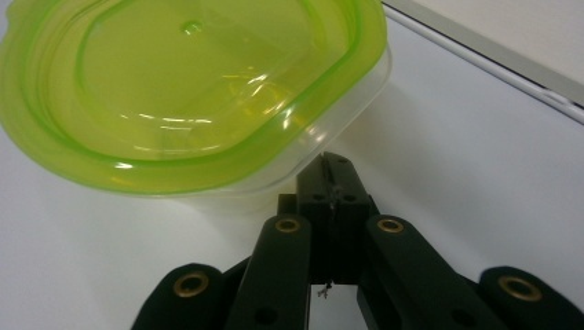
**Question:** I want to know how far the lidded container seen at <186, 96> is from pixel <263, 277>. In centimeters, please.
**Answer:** Approximately 10.9 centimeters.

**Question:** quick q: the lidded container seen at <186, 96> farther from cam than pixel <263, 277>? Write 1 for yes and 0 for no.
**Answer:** 1

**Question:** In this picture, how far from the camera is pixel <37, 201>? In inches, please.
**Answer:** Approximately 5.1 inches.

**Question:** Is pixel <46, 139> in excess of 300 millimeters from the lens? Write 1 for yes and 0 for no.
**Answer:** 0

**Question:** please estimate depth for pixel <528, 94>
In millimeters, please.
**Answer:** Approximately 140 millimeters.

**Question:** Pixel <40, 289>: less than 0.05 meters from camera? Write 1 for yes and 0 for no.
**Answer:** 0

